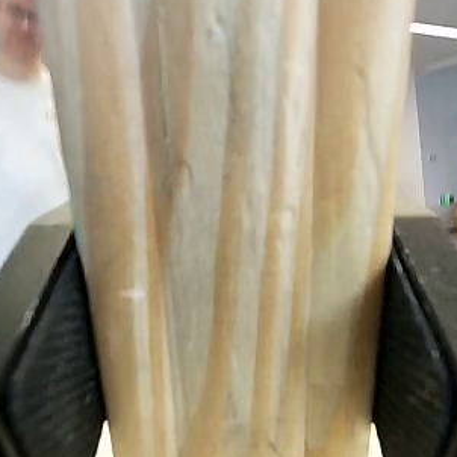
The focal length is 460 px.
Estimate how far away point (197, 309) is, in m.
0.067
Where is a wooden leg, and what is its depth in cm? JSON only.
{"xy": [229, 50], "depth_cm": 6.0}
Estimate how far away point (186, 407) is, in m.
0.071
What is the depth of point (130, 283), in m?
0.067
